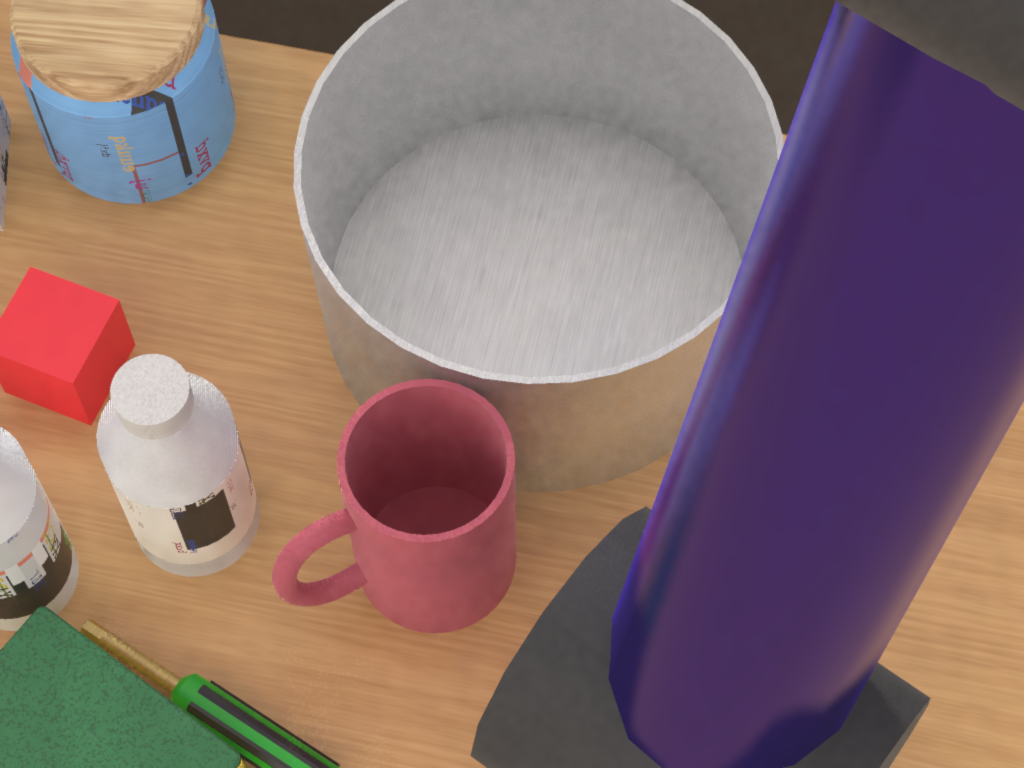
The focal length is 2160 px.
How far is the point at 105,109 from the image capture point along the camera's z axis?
929 mm

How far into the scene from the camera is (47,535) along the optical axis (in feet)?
2.844

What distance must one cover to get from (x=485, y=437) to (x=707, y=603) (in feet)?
0.923

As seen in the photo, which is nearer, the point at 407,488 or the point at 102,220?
the point at 407,488

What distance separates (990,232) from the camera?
0.461 metres

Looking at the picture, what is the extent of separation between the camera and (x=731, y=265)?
0.982 metres

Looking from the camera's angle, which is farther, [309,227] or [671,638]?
[309,227]

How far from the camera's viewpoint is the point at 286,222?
99.8 centimetres

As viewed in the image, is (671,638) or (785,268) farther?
(671,638)

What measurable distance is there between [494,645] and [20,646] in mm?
195

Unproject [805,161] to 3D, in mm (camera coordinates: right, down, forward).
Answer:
(66, -50, 486)

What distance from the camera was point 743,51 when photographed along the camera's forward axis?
1.576m

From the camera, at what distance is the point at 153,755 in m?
0.856

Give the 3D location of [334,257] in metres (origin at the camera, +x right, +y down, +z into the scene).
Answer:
(-0.081, -0.057, 0.982)

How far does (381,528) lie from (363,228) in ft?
0.704

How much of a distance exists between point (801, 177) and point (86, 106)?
0.510 m

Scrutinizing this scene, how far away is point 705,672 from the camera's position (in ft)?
2.017
